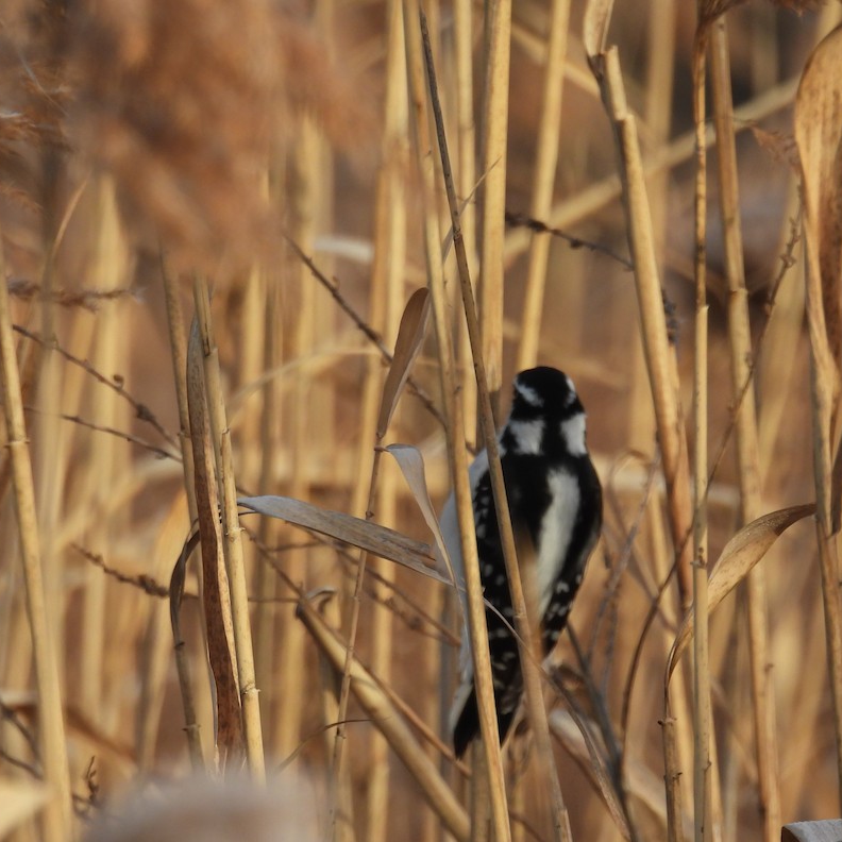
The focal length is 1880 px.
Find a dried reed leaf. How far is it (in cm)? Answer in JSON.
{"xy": [212, 561], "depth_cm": 77.1}
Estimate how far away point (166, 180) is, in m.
0.571
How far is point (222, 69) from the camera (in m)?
0.570
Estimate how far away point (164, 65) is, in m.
0.568
